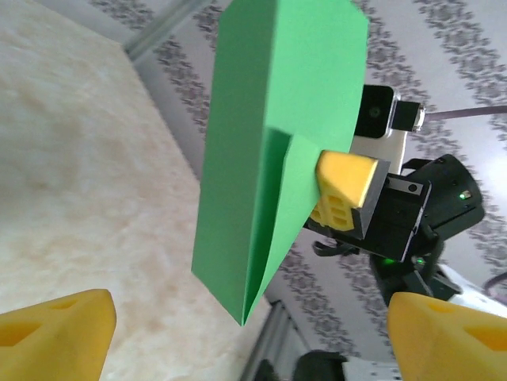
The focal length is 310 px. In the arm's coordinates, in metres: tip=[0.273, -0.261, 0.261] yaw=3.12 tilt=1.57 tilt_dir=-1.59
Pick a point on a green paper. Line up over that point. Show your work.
Green paper: at (291, 57)
Going straight down, the gripper lands: below the picture
Offset right in the picture ≈ -0.042 m
Offset up in the picture ≈ 0.094 m
Picture right, in the arm's axes = (cos(yaw), sin(yaw)) = (cos(3.12), sin(3.12)) = (-1.000, 0.022)
Picture up, in the arm's axes = (-sin(yaw), cos(yaw)) = (-0.022, -1.000)
Move = offset right × picture right + offset up × picture up = -0.042 × (-1.000, 0.022) + 0.094 × (-0.022, -1.000) = (0.040, -0.095) m
Goal = tip + move = (0.273, -0.261) + (0.040, -0.095) = (0.313, -0.356) m
Length of the move = √(0.040² + (-0.095)²) = 0.103 m
Lined up already (within 0.02 m)? 0.103 ≥ 0.02, so no
